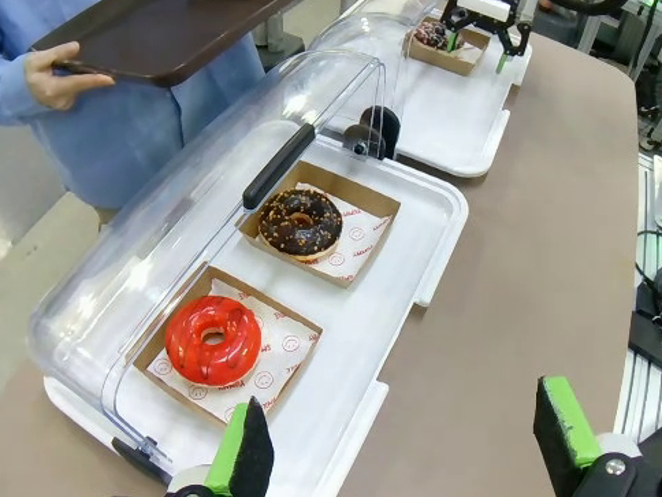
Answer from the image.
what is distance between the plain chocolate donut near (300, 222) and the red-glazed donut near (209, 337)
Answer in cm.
roughly 16.4 centimetres

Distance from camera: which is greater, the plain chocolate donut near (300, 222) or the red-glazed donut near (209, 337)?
The plain chocolate donut is the more distant one.

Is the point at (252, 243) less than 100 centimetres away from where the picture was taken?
yes

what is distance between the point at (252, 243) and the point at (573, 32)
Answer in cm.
Looks like 225.1 centimetres.

